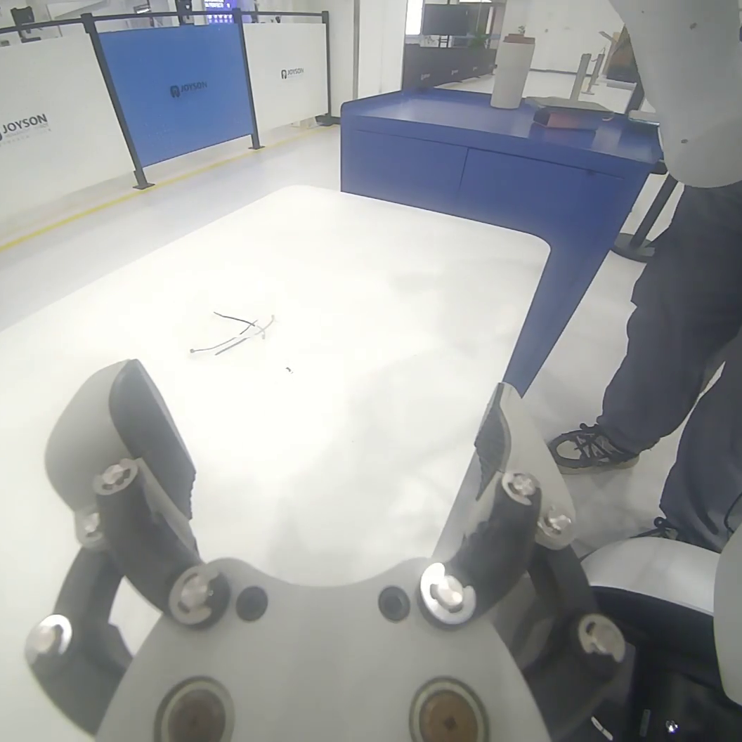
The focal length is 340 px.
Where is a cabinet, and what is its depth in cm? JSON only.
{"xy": [490, 146], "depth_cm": 62.8}
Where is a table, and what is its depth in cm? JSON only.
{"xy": [386, 280], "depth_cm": 52.0}
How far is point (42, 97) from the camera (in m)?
2.044
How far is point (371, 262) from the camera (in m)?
0.557
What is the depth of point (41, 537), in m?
0.261
